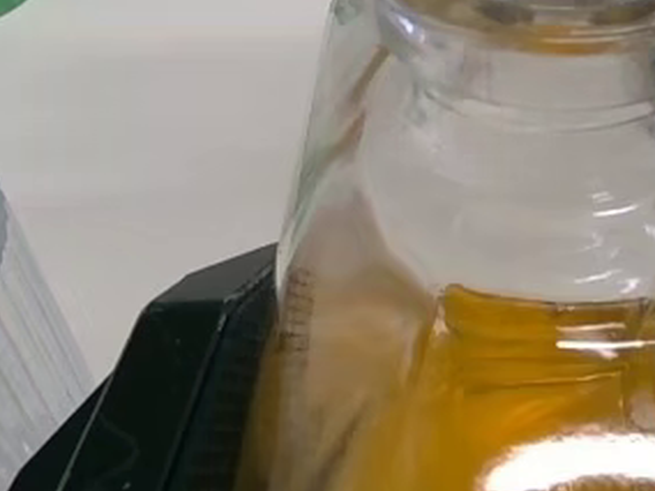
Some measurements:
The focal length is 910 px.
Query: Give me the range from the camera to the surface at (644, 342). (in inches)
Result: 3.0 inches
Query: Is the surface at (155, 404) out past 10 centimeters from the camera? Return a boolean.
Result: false
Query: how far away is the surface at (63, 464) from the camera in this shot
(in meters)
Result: 0.068 meters
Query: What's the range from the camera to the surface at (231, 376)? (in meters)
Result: 0.072 meters
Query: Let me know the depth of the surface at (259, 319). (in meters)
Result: 0.080 meters
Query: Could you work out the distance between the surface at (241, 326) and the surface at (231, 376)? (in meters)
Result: 0.005 meters
